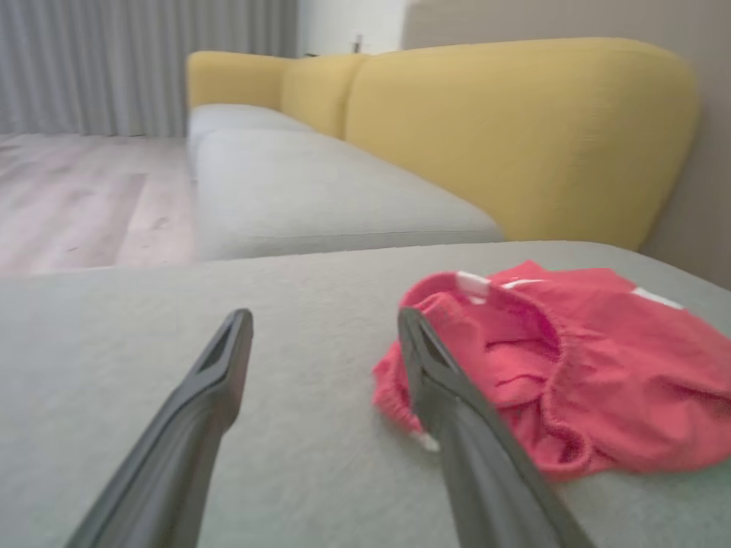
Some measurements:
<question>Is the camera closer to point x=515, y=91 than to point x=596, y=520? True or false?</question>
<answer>false</answer>
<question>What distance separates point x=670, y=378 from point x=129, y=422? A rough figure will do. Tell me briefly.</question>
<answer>As the crow flies, point x=670, y=378 to point x=129, y=422 is 31 cm.</answer>
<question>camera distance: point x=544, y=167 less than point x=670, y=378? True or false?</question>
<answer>false</answer>
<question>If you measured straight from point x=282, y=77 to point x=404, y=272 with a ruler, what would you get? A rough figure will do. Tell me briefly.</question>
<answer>The distance of point x=282, y=77 from point x=404, y=272 is about 257 cm.</answer>
